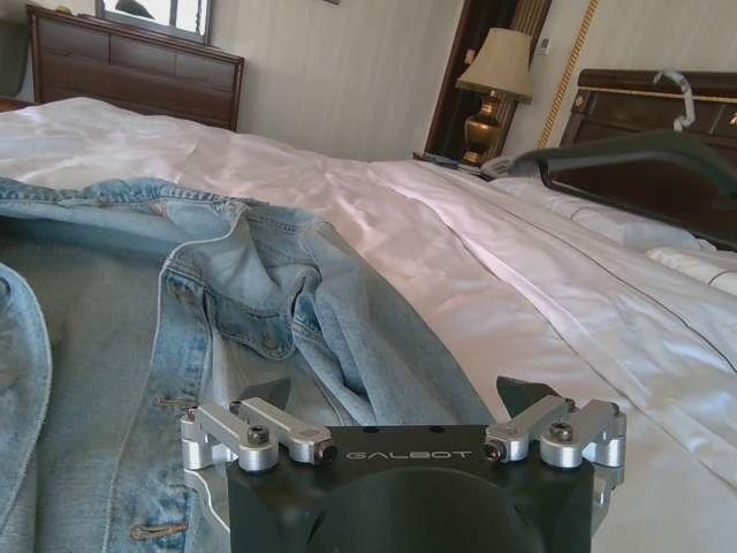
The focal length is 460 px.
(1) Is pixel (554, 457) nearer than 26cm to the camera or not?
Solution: Yes
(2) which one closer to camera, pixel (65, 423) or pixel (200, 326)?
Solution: Pixel (65, 423) is closest.
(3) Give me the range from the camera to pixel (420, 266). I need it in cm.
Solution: Estimated at 78.2cm.
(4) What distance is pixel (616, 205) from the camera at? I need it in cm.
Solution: Close to 186.7cm.
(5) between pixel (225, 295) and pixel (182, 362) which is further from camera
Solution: The farther one is pixel (225, 295).
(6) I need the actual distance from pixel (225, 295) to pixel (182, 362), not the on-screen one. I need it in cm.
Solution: 11.1cm
